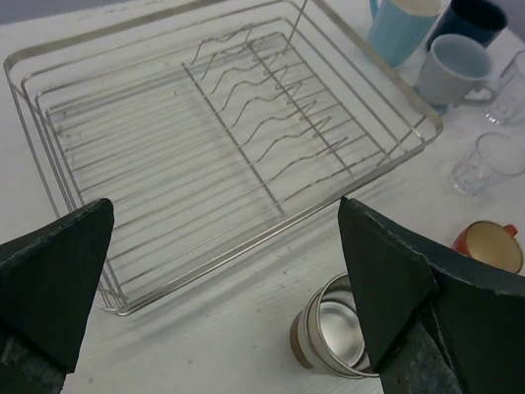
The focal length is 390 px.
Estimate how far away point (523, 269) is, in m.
0.466
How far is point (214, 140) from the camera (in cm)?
51.6
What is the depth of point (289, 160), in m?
0.511
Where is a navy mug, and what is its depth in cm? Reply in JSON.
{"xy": [472, 17], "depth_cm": 63.8}
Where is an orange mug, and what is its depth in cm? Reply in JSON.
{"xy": [488, 241], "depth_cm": 42.1}
